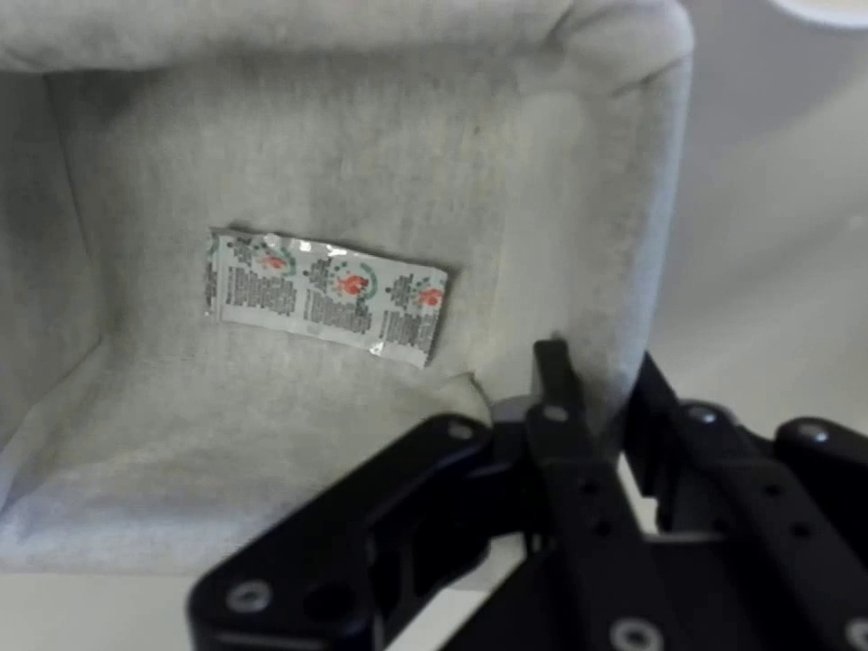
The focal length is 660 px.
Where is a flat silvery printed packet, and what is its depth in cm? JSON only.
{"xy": [326, 297], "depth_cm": 23.5}
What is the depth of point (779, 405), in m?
0.358
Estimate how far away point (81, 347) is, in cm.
21.7
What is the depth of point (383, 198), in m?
0.224
